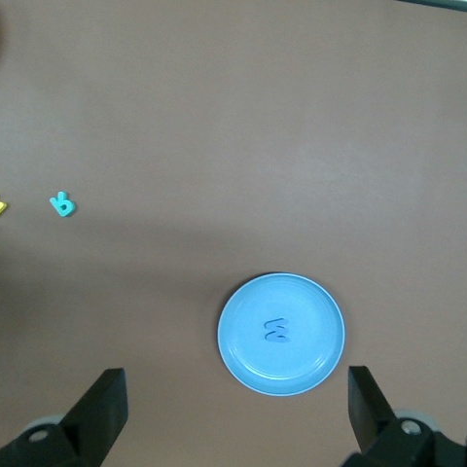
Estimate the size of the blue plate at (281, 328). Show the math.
Physical size: about 19.8 cm
Edges: (236, 378), (325, 290)
Apparent size = sqrt((325 - 236)^2 + (378 - 290)^2) = 125 px
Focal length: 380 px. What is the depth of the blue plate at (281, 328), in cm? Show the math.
Depth = focal length * physical size / apparent size = 380 * 19.8 / 125 = 60.2 cm
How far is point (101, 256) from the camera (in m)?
0.595
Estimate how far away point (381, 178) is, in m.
0.587
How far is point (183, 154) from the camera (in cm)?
58.2
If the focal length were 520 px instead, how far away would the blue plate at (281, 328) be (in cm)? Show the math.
Depth = focal length * physical size / apparent size = 520 * 19.8 / 125 = 82.4 cm
